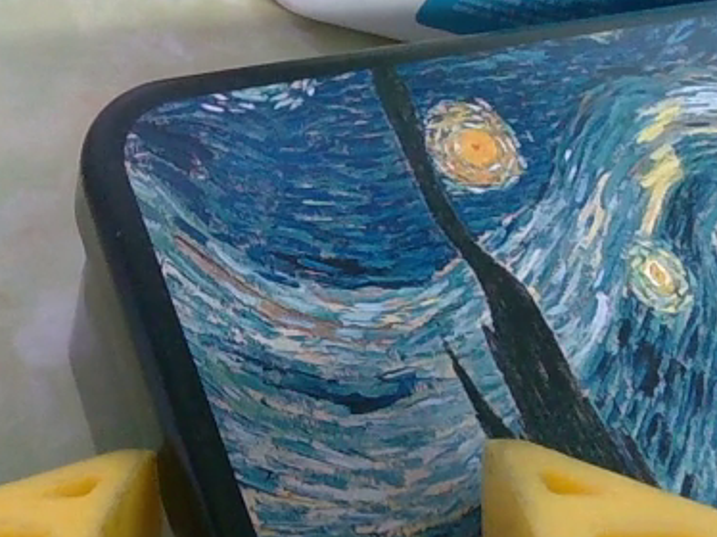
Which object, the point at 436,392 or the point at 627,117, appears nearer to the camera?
the point at 436,392

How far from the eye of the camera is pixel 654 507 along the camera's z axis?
0.078 meters

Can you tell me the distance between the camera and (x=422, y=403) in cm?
10.3

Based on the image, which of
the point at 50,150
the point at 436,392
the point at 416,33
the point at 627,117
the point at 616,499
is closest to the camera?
the point at 616,499

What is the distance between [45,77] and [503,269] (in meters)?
0.140

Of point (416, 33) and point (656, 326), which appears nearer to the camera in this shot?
point (656, 326)

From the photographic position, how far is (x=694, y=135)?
146 millimetres

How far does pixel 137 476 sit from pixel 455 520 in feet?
0.133

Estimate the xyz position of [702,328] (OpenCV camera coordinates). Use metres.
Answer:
(0.055, 0.010, 0.127)

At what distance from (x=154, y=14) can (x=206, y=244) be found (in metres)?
0.140

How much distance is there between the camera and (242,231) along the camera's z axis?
0.102 m

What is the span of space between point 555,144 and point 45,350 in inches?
4.60

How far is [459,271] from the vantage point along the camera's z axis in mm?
112

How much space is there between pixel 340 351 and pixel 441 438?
0.017 meters

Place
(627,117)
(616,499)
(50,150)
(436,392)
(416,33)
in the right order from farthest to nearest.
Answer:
(416,33)
(50,150)
(627,117)
(436,392)
(616,499)

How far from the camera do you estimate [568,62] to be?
0.463 ft

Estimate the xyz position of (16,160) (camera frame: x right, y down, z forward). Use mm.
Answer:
(-85, -27, 180)

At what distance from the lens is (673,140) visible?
0.469 feet

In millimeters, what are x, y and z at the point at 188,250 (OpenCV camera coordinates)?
(-22, -2, 98)

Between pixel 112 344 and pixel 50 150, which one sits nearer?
pixel 112 344

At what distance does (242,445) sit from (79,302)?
0.095 m

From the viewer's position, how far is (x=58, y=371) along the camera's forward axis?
16.5 centimetres

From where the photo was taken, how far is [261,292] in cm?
10.0
